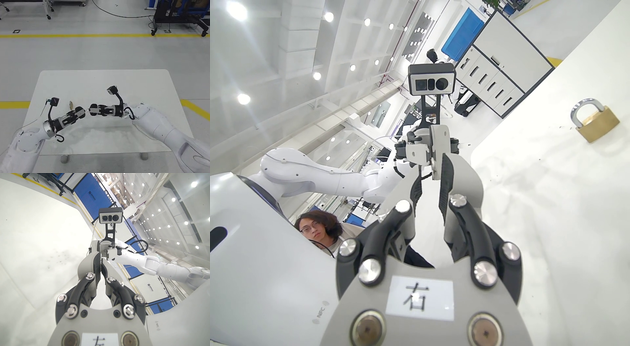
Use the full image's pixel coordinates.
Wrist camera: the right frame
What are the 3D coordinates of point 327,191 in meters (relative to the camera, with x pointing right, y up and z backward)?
(-0.309, -0.088, -0.523)

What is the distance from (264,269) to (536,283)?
438mm

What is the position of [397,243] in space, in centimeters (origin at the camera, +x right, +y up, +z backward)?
(-1.1, -3.9, -7.8)

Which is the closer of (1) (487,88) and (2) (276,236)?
(2) (276,236)

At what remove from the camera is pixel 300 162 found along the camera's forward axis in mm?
466

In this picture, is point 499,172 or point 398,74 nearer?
point 499,172

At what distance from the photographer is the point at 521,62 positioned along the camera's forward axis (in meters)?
1.461

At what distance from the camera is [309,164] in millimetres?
485

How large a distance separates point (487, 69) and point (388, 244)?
6.267 feet

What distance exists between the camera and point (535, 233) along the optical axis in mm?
217

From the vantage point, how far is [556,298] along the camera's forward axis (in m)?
0.152

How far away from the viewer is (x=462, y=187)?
0.097 m

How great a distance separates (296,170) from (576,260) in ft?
2.028

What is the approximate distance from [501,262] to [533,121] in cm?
40.6

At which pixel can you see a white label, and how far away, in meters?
(420, 296), 0.049 meters

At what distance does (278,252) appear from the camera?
29.3cm

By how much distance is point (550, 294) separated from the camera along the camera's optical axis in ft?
0.525

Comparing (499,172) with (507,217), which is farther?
(499,172)
